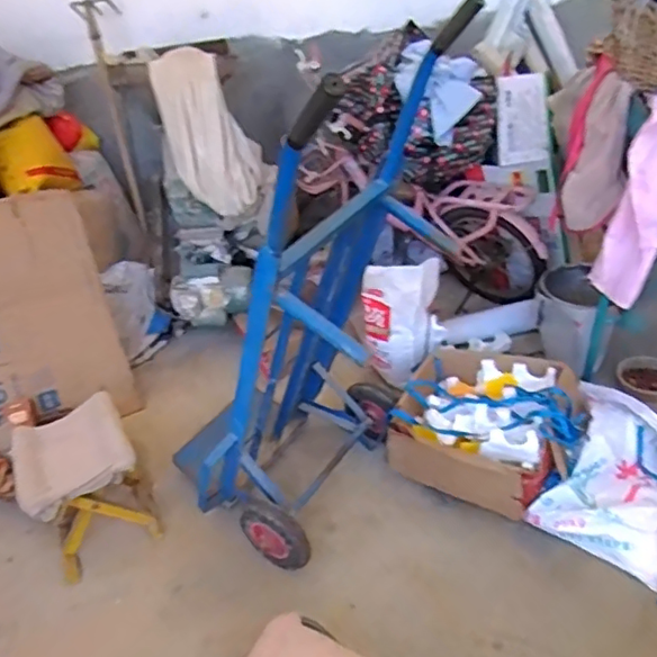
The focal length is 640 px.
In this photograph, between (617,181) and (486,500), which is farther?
(486,500)

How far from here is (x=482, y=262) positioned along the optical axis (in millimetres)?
2299

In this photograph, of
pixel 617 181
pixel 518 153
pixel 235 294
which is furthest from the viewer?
pixel 235 294

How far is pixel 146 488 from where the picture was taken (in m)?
1.89

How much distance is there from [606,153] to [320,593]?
123.5 centimetres

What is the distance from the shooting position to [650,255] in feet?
4.39

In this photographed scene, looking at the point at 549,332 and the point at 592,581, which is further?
the point at 549,332

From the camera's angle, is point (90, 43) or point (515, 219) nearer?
point (515, 219)

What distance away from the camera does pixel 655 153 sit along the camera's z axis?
1240 mm

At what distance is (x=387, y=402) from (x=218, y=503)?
1.725ft

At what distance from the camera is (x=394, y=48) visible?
6.985 ft

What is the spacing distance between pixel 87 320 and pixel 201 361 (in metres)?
0.42

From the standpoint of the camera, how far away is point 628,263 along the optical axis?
4.574 ft

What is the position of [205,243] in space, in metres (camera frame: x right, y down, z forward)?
(-0.446, -0.308, 2.331)

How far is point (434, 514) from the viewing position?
5.484ft

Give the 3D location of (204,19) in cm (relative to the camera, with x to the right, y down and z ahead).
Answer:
(-44.6, -110.8, 230.4)

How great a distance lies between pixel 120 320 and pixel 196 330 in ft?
0.87

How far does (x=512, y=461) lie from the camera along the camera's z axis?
62.36 inches

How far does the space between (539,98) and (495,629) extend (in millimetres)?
1466

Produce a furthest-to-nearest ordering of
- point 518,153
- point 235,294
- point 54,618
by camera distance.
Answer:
1. point 235,294
2. point 518,153
3. point 54,618

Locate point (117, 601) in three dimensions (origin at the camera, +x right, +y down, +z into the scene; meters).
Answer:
(-0.523, 0.677, 1.606)

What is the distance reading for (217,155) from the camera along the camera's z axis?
2.02 metres

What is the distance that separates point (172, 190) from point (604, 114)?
1.39 m
